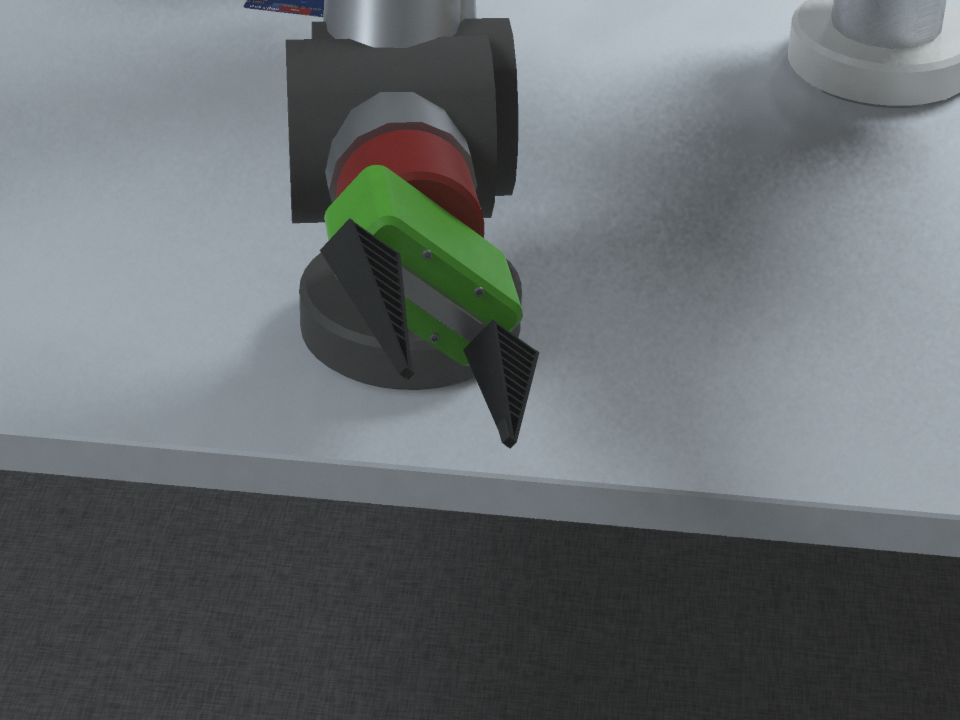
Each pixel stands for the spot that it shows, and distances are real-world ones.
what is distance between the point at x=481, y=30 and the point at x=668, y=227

26.9 cm

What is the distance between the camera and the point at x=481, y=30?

117.5 cm

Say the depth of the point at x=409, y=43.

114.7 cm

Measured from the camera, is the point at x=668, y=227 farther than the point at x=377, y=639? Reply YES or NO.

NO

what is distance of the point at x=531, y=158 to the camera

146.4 cm

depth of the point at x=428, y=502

119.3 cm

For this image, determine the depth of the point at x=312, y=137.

112.0 cm

